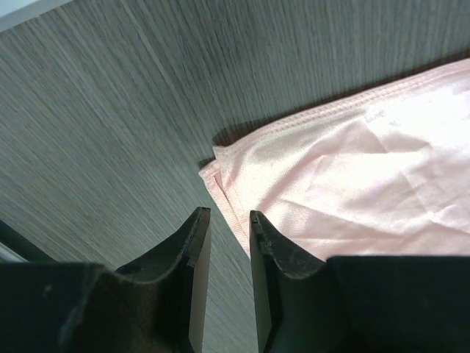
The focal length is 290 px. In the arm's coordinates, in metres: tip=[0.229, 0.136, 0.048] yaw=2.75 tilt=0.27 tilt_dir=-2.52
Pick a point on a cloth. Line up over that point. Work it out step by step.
Cloth: pixel (363, 173)
Spot straight below the gripper: (220, 169)
Offset right in the image ~ 0.101 m
Offset up in the image ~ -0.014 m
Image right, in the arm's axes = (cos(yaw), sin(yaw)) = (cos(2.75), sin(2.75)) = (-0.924, 0.382)
Image up, in the arm's axes = (-sin(yaw), cos(yaw)) = (-0.382, -0.924)
Move = offset right * image right + offset up * image up = 0.101 * (-0.924, 0.382) + (-0.014) * (-0.382, -0.924) = (-0.088, 0.052) m
New position = tip + move = (0.229, 0.136) + (-0.088, 0.052) = (0.141, 0.188) m
Length of the move = sqrt((-0.088)**2 + 0.052**2) = 0.102 m
Lined up to begin with (within 0.02 m)? 0.102 >= 0.02, so no
